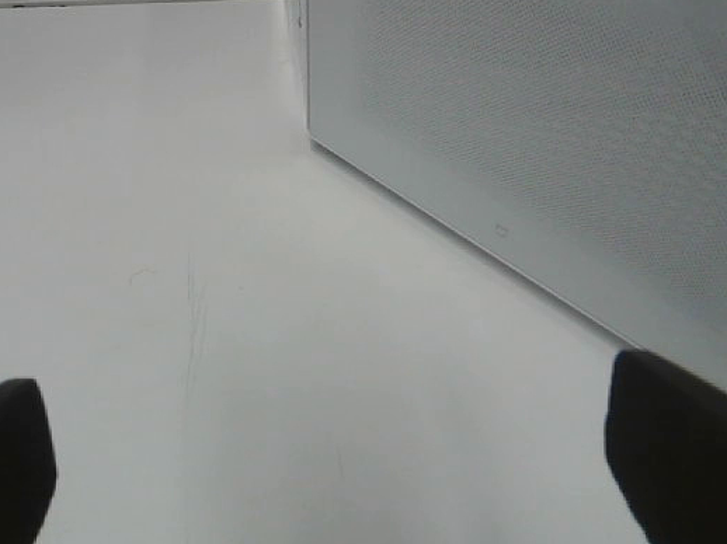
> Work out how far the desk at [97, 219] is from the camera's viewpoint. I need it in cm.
49.1 cm
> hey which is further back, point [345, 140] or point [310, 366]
point [345, 140]
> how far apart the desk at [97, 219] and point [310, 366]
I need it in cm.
19.8 cm
